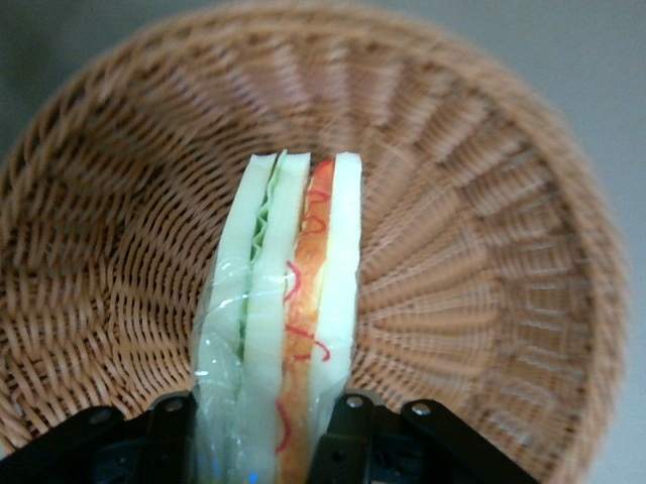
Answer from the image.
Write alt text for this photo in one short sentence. A black gripper holds a plastic-wrapped sandwich over a round woven basket.
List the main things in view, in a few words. Wrapped sandwich, wicker basket, black gripper jaws
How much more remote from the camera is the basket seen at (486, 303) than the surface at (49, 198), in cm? 3.4 centimeters
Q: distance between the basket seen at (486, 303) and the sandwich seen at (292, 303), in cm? 12.8 centimeters
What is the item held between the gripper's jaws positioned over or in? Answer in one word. Basket
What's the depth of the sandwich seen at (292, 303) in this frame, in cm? 12.9 centimeters
